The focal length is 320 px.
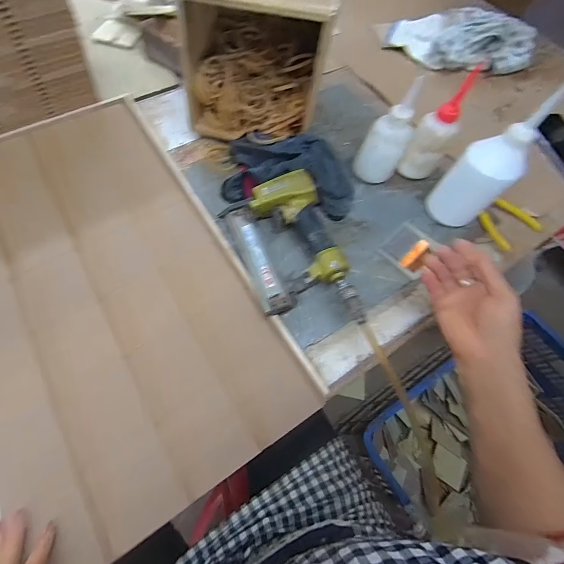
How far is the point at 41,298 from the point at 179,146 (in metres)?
0.329

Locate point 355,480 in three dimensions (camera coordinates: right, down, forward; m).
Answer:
(0.093, 0.268, 0.477)

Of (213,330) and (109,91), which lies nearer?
(213,330)

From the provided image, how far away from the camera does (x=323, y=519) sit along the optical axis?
436mm

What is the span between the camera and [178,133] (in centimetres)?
54.6

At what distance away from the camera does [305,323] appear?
17.13 inches

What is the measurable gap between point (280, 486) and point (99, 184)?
49.9 centimetres

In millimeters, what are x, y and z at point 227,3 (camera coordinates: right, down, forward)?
(-69, -344, 373)

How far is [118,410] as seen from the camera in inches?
14.15

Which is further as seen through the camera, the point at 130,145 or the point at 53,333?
the point at 130,145

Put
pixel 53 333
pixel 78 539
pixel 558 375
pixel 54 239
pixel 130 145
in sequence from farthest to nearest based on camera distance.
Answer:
pixel 558 375
pixel 130 145
pixel 54 239
pixel 53 333
pixel 78 539

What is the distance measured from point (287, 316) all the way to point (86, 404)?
0.262 m

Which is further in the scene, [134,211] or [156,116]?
[156,116]

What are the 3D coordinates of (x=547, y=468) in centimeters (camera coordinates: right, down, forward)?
(24.1, 17.1, 34.8)

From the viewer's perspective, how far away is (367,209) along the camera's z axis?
52.3 centimetres

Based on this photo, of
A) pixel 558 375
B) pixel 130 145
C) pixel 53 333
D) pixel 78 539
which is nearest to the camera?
pixel 78 539

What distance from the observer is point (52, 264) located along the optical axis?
0.405 m

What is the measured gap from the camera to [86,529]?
310mm

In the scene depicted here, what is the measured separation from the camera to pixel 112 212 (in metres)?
0.445

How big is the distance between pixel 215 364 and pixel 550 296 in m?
1.513

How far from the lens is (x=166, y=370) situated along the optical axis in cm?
38.3

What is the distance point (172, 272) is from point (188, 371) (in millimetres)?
132

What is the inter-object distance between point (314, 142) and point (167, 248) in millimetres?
269
